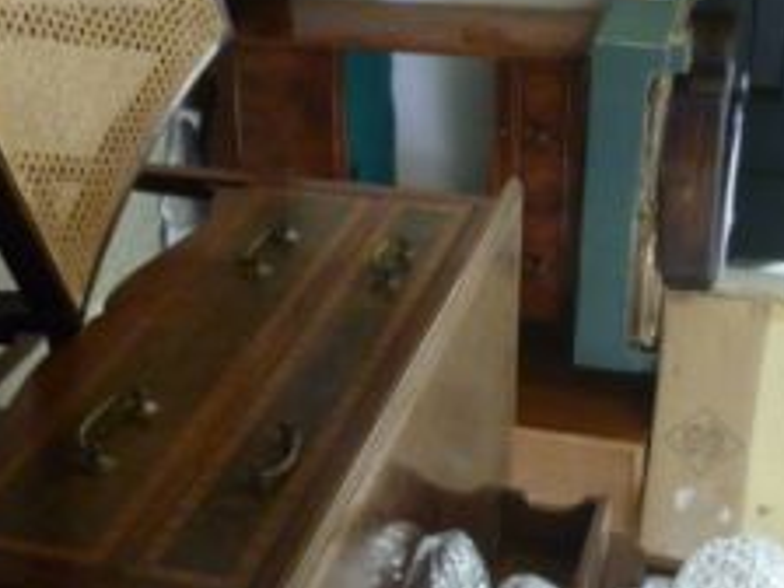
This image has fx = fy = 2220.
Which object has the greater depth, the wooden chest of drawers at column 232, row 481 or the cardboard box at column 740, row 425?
cardboard box

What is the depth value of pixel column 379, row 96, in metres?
3.714

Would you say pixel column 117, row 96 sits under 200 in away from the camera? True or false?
true

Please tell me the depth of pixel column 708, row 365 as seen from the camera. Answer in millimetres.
3808

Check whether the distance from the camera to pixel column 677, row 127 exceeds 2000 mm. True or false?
true

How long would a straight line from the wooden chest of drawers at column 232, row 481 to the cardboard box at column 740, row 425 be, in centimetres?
198.4

